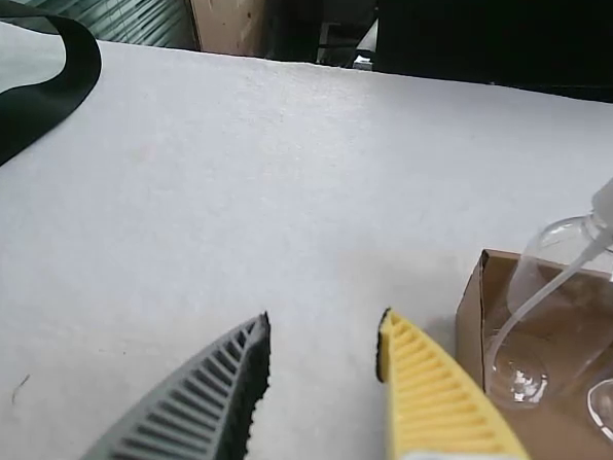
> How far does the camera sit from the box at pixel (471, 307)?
23.0 cm, roughly.
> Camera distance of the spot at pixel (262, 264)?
The spot at pixel (262, 264) sits about 29.7 cm away.
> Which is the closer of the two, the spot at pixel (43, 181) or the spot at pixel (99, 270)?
Should be the spot at pixel (99, 270).
